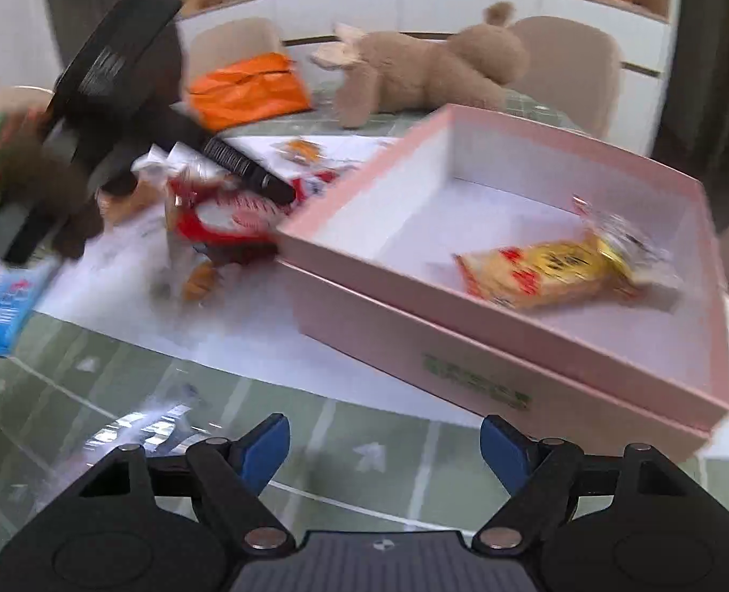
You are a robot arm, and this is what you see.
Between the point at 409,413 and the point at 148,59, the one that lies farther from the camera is the point at 148,59.
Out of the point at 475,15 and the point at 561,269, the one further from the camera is the point at 475,15.
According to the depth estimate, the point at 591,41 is 0.584 meters from the camera.
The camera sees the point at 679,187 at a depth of 0.207 meters.
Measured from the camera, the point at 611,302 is 0.207 meters away.
